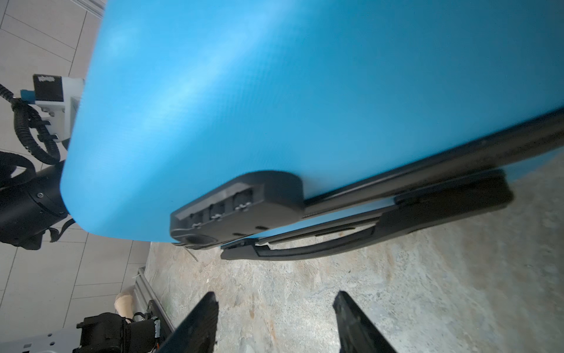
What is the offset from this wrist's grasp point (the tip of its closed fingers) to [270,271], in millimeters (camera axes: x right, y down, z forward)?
(0, 56, 181)

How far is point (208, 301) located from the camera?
8.3 cm

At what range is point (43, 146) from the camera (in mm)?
265

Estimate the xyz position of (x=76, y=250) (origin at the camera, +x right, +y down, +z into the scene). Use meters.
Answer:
(-0.608, 0.175, 0.614)

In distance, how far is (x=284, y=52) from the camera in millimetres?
41

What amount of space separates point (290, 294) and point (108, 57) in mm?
255

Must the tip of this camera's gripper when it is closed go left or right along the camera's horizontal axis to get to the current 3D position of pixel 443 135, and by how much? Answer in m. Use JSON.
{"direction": "right", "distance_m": 0.048}

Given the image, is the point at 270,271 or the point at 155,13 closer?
the point at 155,13

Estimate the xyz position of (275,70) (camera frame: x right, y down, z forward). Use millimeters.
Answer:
(1, -24, 43)

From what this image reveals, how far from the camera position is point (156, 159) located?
2.54 inches

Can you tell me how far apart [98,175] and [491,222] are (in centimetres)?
23.5

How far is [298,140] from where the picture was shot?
5.6 cm

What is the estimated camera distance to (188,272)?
0.45 m

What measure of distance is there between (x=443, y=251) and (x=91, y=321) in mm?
617

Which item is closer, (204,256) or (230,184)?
(230,184)

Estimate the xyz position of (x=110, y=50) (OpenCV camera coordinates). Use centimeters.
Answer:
(-4.2, -3.4, 5.2)

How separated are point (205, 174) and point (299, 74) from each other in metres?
0.04

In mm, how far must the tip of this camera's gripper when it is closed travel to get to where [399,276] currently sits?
136

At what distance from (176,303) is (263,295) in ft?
1.00

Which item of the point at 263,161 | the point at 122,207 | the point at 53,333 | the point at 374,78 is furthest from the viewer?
the point at 53,333

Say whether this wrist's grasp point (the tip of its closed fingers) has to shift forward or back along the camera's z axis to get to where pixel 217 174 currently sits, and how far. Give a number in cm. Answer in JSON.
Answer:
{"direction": "back", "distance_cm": 2.5}

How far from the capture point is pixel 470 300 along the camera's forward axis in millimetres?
139

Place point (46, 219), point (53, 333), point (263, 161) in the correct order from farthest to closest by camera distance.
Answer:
point (53, 333) → point (46, 219) → point (263, 161)

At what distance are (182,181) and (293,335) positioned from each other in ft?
0.76

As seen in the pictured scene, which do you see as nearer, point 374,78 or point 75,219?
point 374,78

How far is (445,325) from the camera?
0.14 metres

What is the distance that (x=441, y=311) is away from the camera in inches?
5.80
